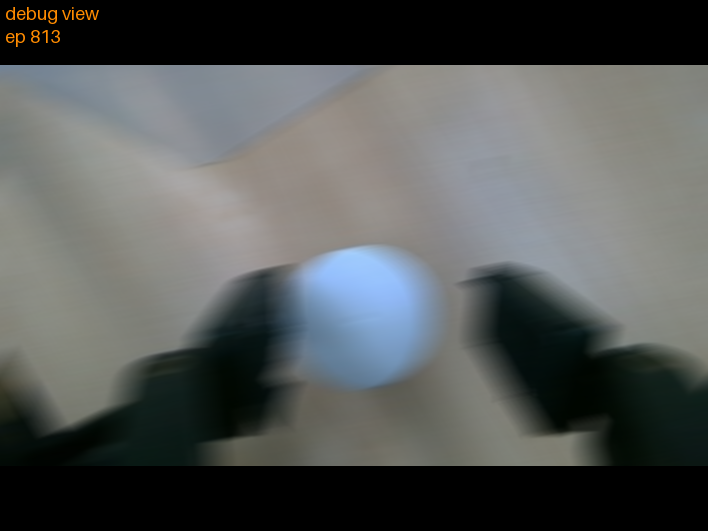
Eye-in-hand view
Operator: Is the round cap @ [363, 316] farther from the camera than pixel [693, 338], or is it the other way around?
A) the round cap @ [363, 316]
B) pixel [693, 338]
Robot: B
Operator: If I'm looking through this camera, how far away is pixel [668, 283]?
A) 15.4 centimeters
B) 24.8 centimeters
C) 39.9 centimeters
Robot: A
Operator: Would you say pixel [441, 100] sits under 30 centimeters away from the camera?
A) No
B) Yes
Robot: B
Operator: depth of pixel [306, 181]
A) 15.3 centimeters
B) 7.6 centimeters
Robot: A
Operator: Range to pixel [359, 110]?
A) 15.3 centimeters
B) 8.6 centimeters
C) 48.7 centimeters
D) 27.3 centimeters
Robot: A
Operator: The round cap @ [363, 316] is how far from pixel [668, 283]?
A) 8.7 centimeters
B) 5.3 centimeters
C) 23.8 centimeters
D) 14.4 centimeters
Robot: D
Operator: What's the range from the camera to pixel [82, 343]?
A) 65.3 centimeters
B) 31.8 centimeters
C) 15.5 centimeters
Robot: C
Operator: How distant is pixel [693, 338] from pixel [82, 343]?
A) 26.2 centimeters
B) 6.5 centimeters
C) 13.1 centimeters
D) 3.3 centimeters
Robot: A
